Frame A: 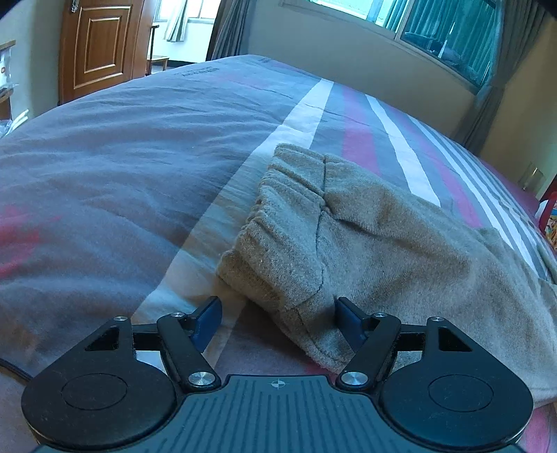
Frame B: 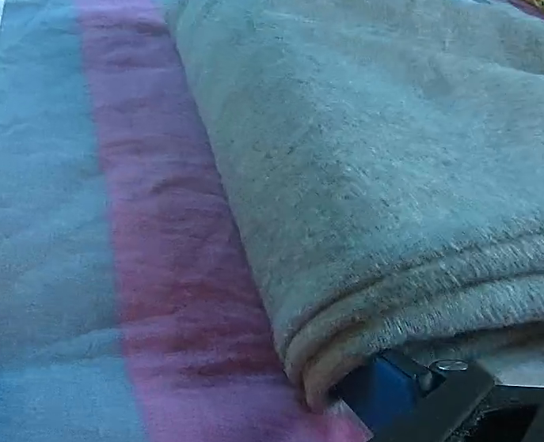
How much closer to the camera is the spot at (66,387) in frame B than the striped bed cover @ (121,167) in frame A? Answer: 5.0 centimetres.
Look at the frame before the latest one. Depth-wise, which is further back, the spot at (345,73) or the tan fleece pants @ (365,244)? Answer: The spot at (345,73).
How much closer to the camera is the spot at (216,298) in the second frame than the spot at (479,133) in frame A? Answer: 118.4 centimetres.
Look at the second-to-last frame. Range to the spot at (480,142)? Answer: 138.4 centimetres.
